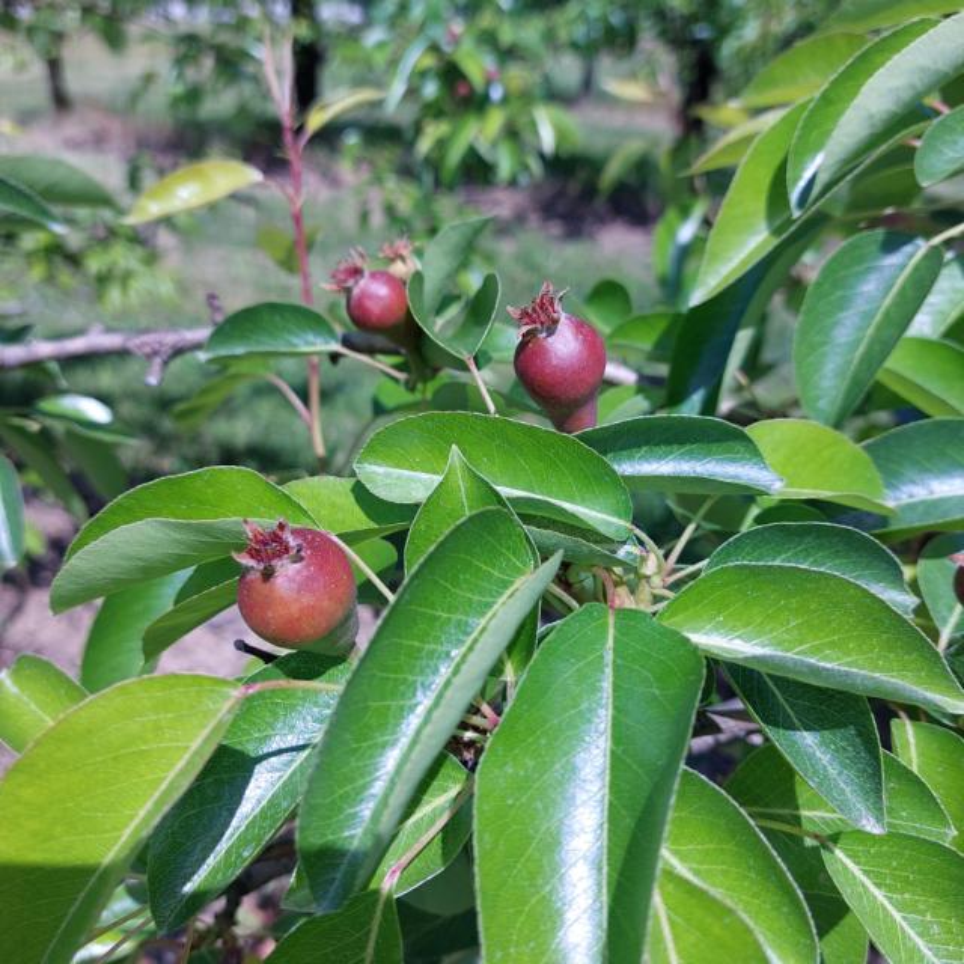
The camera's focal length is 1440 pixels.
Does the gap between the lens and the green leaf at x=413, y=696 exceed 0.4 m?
no
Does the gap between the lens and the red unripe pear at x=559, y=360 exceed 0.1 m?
yes
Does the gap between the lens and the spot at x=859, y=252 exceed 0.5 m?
no
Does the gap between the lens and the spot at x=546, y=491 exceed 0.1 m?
yes
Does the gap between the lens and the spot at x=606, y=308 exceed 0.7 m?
no
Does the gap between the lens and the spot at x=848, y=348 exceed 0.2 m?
yes
